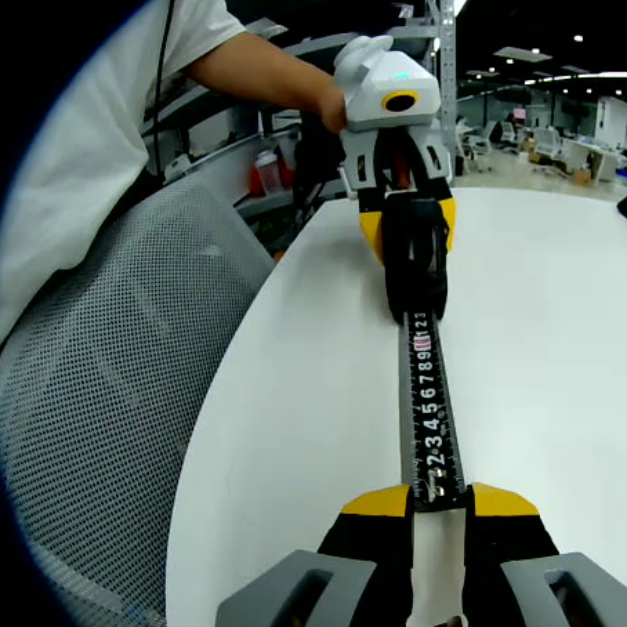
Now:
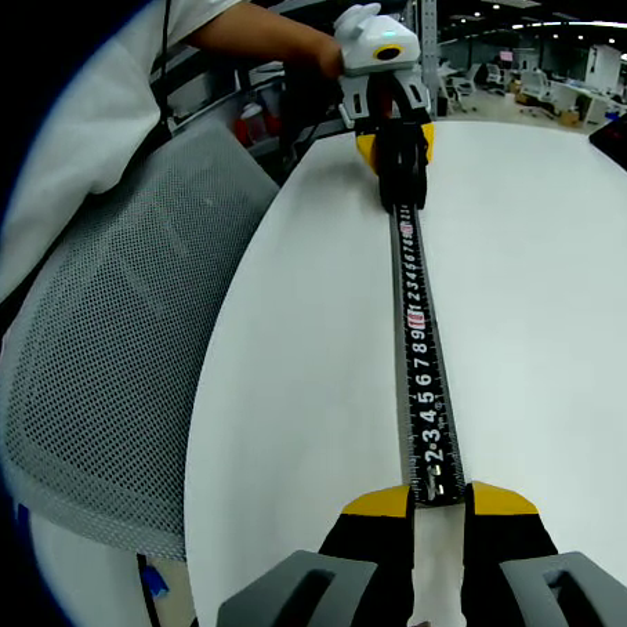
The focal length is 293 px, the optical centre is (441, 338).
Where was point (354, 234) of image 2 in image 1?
[350, 356]
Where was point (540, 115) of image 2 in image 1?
[553, 174]
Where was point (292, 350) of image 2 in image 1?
[272, 519]
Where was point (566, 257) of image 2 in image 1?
[616, 394]
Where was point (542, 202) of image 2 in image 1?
[583, 307]
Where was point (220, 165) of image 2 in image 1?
[206, 233]
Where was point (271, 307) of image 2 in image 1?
[247, 450]
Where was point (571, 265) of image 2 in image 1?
[621, 406]
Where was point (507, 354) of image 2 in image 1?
hidden
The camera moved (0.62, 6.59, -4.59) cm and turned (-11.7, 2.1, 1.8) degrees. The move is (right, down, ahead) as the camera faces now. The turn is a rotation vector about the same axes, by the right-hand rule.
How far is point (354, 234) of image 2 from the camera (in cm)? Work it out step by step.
Same point in image 1: (350, 356)
Lens distortion: too large to triangulate
Depth by eye: about 23.6 cm
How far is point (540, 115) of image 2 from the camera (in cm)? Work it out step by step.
Same point in image 1: (553, 174)
Lens distortion: too large to triangulate
Depth by eye: about 309.6 cm
